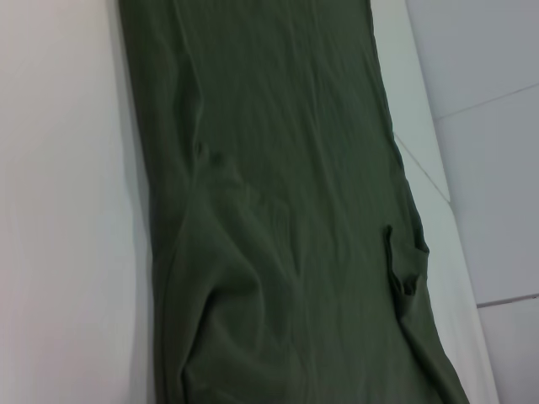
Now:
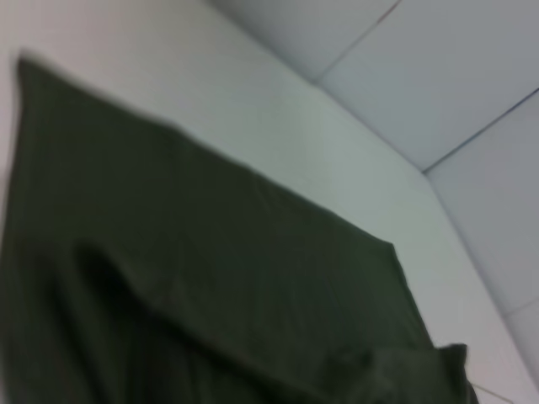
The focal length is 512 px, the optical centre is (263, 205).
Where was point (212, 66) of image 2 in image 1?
out of view
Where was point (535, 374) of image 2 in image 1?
[443, 168]
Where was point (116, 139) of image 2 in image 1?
out of view
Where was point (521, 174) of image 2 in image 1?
out of view
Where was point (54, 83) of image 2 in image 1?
out of view
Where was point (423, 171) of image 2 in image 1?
out of view
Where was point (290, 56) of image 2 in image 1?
out of view
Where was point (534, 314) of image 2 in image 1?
[459, 119]
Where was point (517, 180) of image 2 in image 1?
out of view
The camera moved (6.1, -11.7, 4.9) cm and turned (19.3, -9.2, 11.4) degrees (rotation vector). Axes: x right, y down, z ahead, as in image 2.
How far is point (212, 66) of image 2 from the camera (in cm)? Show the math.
Same point in image 1: out of view, so can't triangulate
Depth ≈ 65.7 cm
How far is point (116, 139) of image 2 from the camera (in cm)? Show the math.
Same point in image 1: out of view, so can't triangulate
Depth ≈ 40.6 cm
